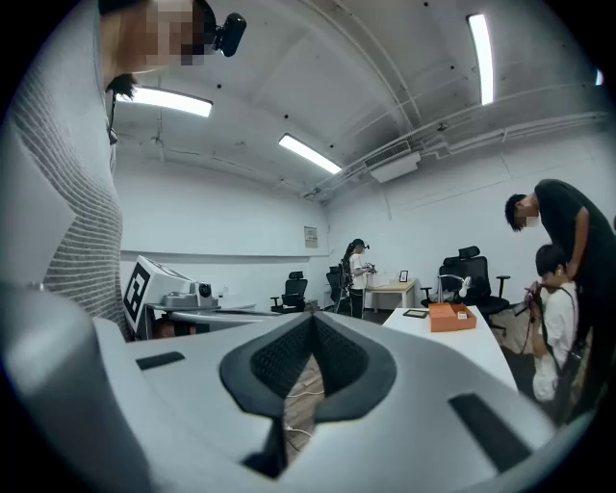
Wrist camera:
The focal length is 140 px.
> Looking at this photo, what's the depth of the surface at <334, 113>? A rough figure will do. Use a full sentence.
From the viewpoint of this photo, the surface at <334, 113> is 1.8 meters away.
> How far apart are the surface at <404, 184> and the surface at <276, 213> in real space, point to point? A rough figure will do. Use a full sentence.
The distance separating the surface at <404, 184> and the surface at <276, 213> is roughly 2.9 meters.
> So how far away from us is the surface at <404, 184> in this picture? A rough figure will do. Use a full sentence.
Relative to the camera, the surface at <404, 184> sits at a depth of 2.7 meters.
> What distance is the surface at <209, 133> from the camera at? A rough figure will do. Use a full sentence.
The distance from the camera to the surface at <209, 133> is 1.7 meters.
